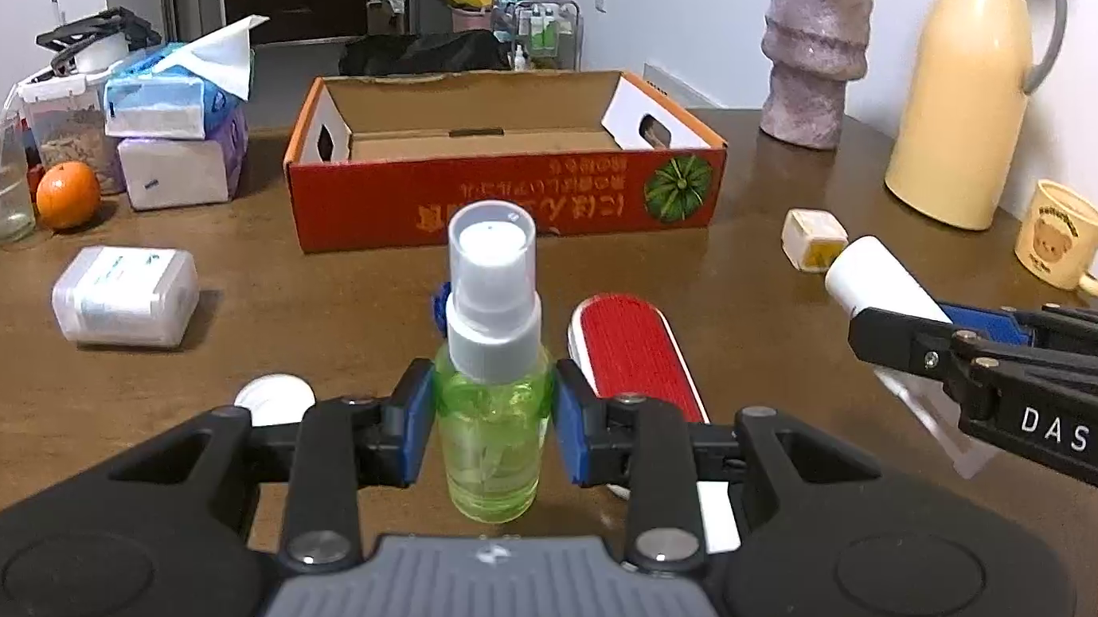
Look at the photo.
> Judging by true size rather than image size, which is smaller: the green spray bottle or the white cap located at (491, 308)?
white cap
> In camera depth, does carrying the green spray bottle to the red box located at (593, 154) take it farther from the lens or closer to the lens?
farther
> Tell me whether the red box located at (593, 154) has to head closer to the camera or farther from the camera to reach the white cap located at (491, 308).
closer
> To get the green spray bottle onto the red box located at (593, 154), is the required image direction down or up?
up
